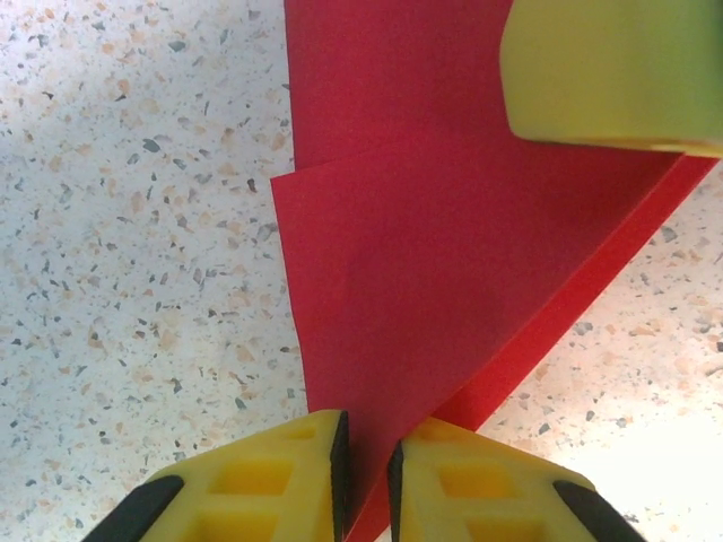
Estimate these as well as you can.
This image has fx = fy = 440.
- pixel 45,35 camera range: 12 cm.
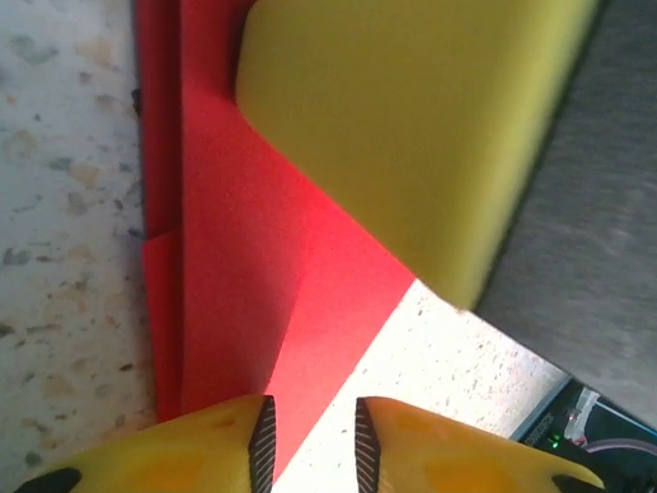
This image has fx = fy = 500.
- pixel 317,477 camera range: 14 cm.
